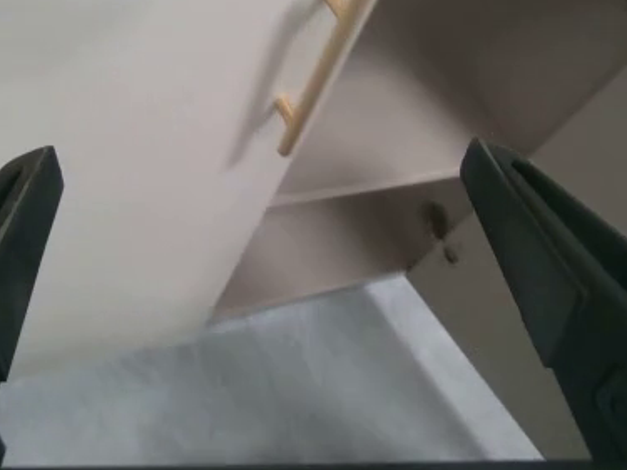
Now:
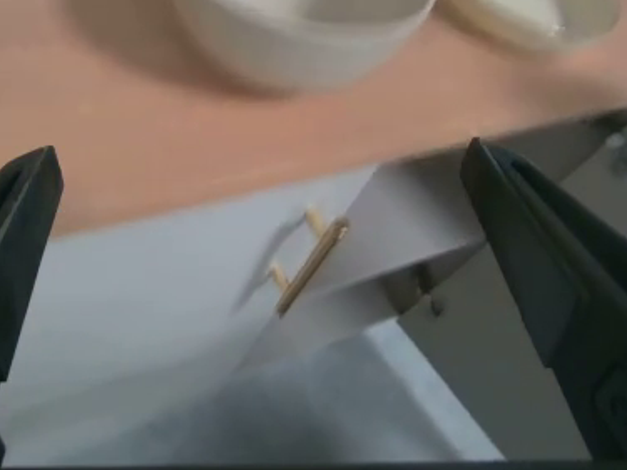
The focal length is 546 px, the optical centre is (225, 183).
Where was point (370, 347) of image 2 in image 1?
[375, 304]
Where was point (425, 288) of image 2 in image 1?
[439, 233]
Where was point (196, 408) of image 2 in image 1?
[182, 355]
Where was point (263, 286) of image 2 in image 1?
[264, 128]
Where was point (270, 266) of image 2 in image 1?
[273, 94]
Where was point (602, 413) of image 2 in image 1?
on the gripper
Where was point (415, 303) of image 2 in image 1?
[428, 251]
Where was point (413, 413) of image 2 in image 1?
[420, 382]
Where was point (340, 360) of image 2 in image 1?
[342, 320]
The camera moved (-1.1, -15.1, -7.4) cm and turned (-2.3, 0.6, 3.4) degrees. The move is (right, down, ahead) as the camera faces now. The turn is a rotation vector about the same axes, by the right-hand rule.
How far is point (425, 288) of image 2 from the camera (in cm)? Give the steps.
Same point in image 1: (439, 233)
Lens distortion: small
Corrected for the turn = (439, 233) rotated by (2.3, -0.6, -3.4) degrees = (434, 198)
Parallax in y = 198 - 288 = -90 px
Pixels from centre = 198 - 183 = 15 px
Depth = (focal length * move down - pixels from centre * move ahead) / parallax = (546 * (-15.1) - 15 * (-7.4)) / (-90) = (-8244.6 - (-111)) / (-90) = -8133.6 / (-90) = 90.4 cm
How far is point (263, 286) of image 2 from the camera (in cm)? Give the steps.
Same point in image 1: (264, 128)
Lens distortion: small
Corrected for the turn = (264, 128) rotated by (2.3, -0.6, -3.4) degrees = (254, 104)
Parallax in y = 104 - 286 = -182 px
Pixels from centre = 104 - 183 = -79 px
Depth = (focal length * move down - pixels from centre * move ahead) / parallax = (546 * (-15.1) - (-79) * (-7.4)) / (-182) = (-8244.6 - 584.6) / (-182) = -8829.2 / (-182) = 48.5 cm
